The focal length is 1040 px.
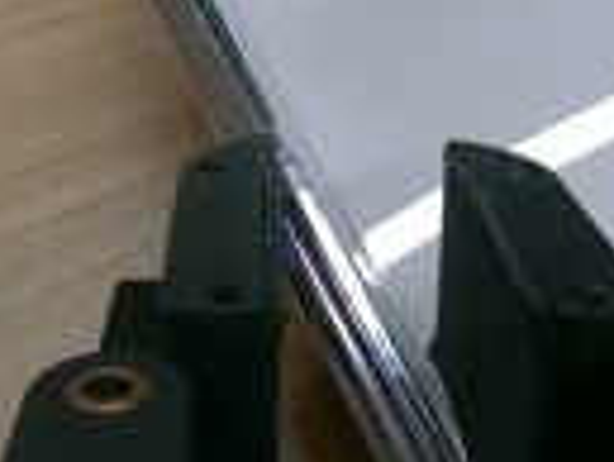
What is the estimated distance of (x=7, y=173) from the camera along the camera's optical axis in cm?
13.4

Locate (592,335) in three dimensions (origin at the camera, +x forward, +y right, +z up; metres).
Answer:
(0.071, 0.019, -0.007)

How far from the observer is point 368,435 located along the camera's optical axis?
0.318ft

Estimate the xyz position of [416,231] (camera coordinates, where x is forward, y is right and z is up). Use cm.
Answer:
(12.4, 1.3, 0.0)

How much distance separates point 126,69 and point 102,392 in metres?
0.085

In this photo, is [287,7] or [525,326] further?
[287,7]

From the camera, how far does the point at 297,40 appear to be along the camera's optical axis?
0.140 meters

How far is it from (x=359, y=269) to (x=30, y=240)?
0.175 feet

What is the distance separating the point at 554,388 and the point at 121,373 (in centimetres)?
2.9

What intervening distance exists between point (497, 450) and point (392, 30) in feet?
0.258

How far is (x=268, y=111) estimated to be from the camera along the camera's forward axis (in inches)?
3.99

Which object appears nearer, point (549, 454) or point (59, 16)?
point (549, 454)

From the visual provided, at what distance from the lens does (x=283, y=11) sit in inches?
5.60

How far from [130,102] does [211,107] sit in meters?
0.033

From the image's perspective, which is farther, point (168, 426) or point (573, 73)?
point (573, 73)

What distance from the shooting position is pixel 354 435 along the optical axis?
0.120 metres

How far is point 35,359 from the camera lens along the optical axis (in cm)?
12.2

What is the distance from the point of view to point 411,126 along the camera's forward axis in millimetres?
134

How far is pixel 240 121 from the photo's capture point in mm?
104

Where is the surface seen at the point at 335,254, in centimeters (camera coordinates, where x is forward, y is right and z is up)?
(9.4, 0.3, -0.2)
